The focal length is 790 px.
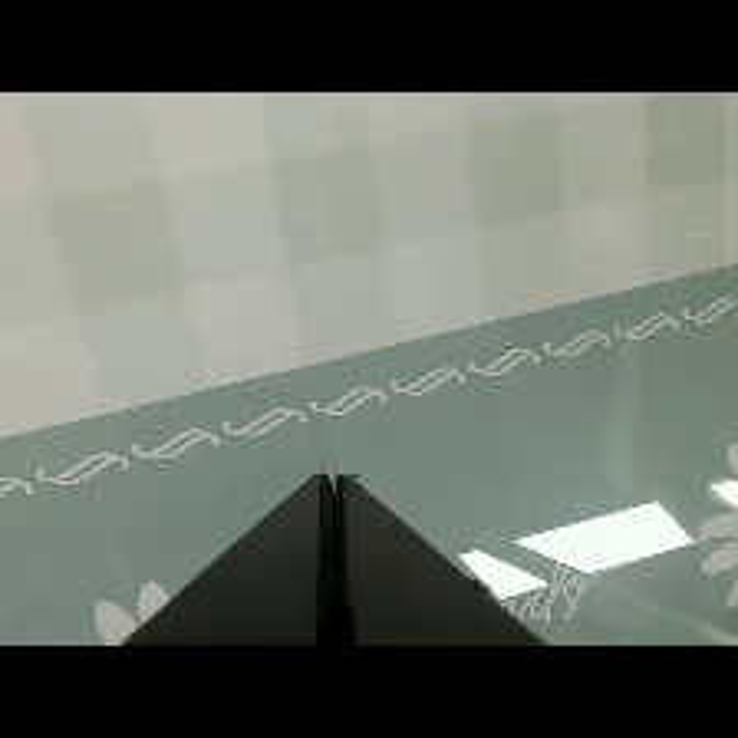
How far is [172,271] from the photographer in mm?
285

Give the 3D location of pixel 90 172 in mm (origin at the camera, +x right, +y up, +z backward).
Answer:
(-86, 71, -269)

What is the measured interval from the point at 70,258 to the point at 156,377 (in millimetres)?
52

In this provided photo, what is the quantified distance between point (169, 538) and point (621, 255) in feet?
0.721

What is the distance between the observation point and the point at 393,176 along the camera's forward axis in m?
0.299

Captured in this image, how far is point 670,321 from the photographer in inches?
13.80

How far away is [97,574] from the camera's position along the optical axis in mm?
305

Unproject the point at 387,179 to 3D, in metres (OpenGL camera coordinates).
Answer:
(0.016, 0.076, -0.299)

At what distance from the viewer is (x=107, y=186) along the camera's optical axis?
272mm

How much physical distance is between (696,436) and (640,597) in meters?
0.083

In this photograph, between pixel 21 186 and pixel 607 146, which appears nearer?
pixel 21 186

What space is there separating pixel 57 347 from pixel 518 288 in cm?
18.1

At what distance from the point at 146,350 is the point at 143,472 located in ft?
0.155

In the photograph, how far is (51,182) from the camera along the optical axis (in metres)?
0.267

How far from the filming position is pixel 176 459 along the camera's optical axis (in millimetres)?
303

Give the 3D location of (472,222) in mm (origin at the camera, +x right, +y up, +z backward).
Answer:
(51, 63, -313)

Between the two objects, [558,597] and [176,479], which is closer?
[176,479]

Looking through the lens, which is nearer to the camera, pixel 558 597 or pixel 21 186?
pixel 21 186

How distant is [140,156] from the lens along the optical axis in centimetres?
27.2

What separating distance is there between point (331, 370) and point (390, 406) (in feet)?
0.099

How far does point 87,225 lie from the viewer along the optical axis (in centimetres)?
27.3
